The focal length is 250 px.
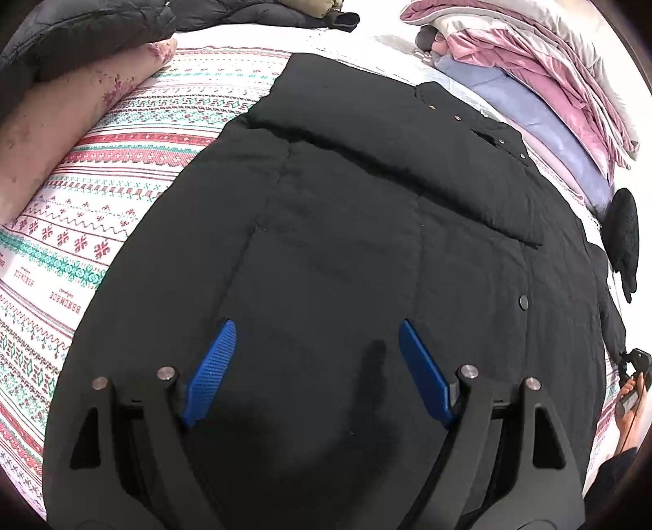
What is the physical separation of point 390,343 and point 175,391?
0.348 ft

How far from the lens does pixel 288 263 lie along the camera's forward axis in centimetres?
13.5

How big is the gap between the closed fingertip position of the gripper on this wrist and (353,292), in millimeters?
27

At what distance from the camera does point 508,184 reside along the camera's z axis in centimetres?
23.8

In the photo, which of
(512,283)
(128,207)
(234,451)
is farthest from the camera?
(512,283)

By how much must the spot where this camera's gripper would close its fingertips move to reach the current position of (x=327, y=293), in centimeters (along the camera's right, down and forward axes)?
(0.5, -1.8, 0.1)

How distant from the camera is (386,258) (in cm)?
15.0

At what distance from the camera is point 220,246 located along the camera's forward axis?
131 mm

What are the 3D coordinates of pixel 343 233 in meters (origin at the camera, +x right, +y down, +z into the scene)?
(0.016, -0.017, 0.152)

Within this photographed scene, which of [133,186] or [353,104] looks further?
[353,104]

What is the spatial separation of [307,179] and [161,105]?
0.21 metres

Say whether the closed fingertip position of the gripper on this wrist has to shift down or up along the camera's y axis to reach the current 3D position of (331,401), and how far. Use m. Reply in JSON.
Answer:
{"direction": "down", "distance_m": 0.033}

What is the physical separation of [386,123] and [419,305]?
0.17m

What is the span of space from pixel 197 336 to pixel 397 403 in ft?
0.35

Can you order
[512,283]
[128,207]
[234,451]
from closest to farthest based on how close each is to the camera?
1. [234,451]
2. [128,207]
3. [512,283]

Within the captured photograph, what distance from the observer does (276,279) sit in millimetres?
130

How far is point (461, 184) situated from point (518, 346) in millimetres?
162

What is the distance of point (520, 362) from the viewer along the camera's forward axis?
0.518 ft

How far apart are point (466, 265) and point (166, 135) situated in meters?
0.28

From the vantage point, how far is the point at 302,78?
0.22 metres

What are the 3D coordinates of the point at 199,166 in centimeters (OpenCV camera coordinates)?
(-8.2, -6.5, 15.2)

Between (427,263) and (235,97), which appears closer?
(427,263)

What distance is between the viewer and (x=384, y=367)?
0.12m

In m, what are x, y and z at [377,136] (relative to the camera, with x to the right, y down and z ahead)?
(0.053, -0.108, 0.193)

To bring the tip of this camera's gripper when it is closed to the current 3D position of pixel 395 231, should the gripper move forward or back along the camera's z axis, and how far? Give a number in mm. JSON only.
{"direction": "forward", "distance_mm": 31}

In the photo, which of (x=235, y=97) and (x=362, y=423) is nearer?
(x=362, y=423)

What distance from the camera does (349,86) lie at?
0.23 m
